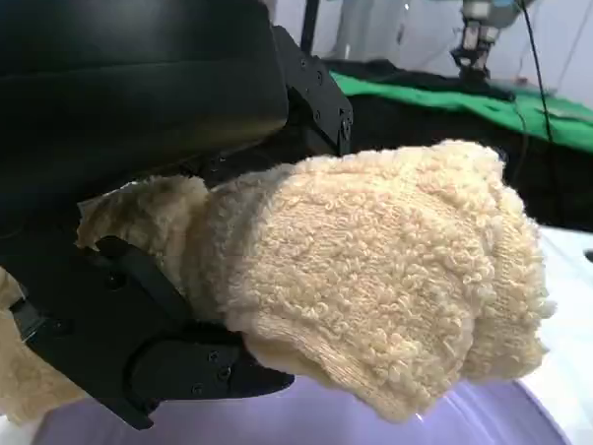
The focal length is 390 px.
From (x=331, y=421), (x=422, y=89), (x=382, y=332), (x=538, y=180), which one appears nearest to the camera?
(x=382, y=332)

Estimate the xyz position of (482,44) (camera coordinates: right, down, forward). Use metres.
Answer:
(0.497, -0.479, 1.036)

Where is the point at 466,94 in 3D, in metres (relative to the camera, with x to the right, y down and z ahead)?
(0.404, -0.308, 0.923)

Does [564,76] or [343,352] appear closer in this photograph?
[343,352]

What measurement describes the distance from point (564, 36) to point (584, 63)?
5.13 inches

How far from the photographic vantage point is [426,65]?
5.581ft

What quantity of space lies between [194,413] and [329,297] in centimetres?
12.2

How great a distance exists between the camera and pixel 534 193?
696 mm

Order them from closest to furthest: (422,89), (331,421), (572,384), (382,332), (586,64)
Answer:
(382,332) → (331,421) → (572,384) → (422,89) → (586,64)

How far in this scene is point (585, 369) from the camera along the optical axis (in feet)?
0.738

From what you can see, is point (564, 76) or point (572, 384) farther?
point (564, 76)

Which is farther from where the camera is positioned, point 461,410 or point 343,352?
point 461,410

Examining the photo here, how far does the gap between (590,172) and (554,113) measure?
151mm

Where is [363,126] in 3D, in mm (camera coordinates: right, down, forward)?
(132, -188, 761)

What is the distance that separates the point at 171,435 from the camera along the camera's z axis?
157 mm

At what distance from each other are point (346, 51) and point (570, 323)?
5.049 feet

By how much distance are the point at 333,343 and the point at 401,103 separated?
2.362ft

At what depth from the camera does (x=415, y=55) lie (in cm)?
170.0

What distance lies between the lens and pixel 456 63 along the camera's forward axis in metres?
1.075

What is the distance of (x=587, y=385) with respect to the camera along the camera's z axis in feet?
0.698

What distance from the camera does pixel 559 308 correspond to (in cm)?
28.5

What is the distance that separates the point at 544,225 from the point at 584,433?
61.7 cm

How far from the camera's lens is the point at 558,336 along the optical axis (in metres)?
0.253
